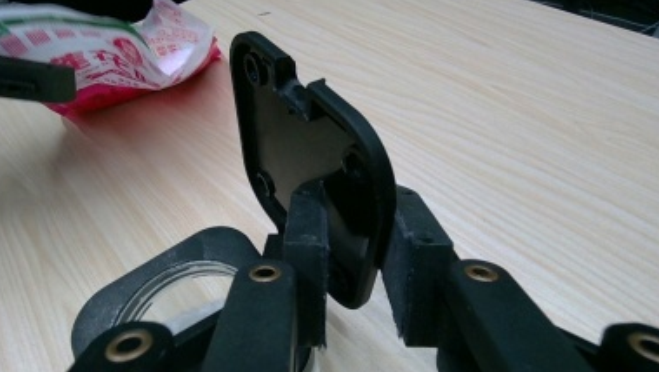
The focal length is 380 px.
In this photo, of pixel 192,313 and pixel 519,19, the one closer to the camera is pixel 192,313.
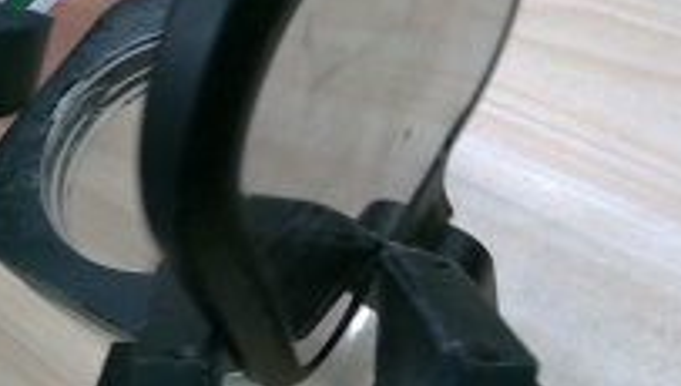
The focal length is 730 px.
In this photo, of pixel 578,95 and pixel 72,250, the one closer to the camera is pixel 72,250.
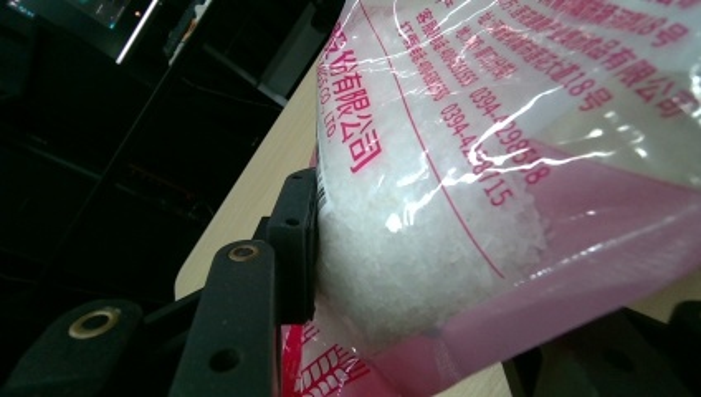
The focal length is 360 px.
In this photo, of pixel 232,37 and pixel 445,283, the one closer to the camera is pixel 445,283.
